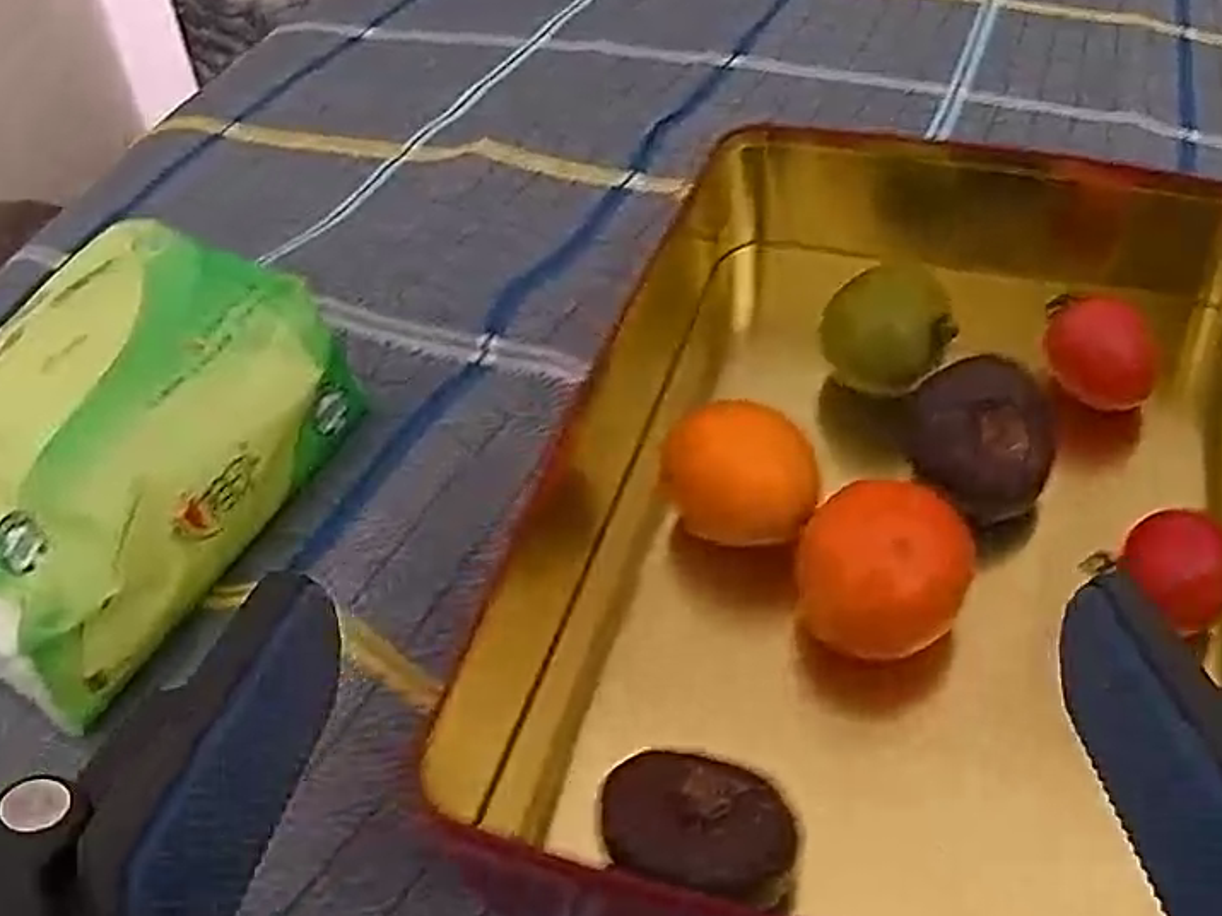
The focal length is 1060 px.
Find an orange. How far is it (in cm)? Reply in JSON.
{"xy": [881, 571], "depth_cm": 21.9}
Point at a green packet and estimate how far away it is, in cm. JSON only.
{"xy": [103, 455], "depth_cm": 22.8}
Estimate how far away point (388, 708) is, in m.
0.22
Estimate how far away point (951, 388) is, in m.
0.26
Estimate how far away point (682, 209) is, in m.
0.29
